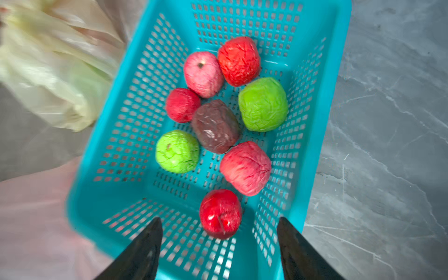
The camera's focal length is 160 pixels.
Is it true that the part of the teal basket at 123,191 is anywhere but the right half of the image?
yes
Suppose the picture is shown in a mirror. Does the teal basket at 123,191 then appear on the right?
yes
